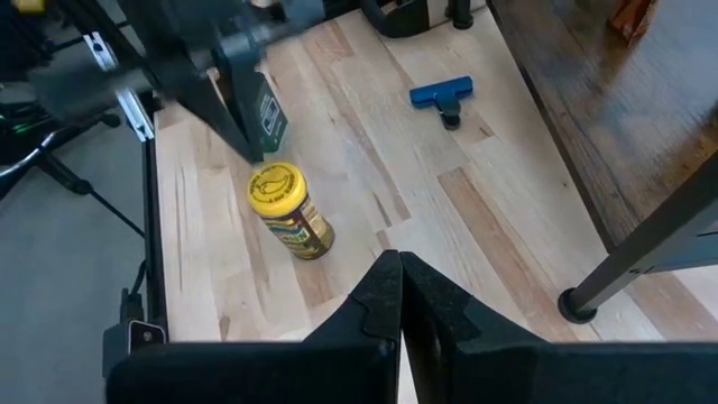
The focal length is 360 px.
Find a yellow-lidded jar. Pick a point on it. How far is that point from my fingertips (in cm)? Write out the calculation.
Where the fingertips would meet: at (401, 265), depth ~ 10.9 cm
Yellow-lidded jar: at (277, 195), depth ~ 28.9 cm
Ahead = object depth - fingertip depth = 28.9 - 10.9 = 18.0 cm
Right of the fingertips ~ -8.1 cm
Down from the fingertips ~ -2.5 cm
Total distance = sqrt(ahead**2 + right**2 + down**2) = sqrt(18.0**2 + (-8.1)**2 + (-2.5)**2) = 19.9 cm
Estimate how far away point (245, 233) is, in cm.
40.7
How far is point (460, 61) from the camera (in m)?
0.488
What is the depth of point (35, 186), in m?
1.639
